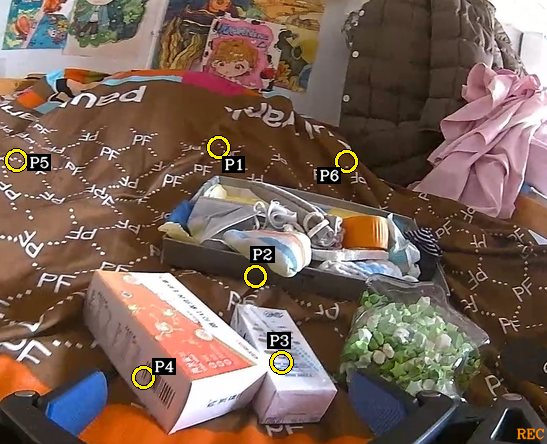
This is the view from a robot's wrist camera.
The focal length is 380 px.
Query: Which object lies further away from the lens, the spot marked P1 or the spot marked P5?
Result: The spot marked P1
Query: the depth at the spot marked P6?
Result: About 29.4 inches
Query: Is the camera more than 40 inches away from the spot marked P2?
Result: No
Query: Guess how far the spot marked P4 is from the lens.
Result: About 8.1 inches
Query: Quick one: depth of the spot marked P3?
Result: About 10.3 inches
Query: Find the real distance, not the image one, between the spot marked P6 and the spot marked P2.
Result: About 16.3 inches
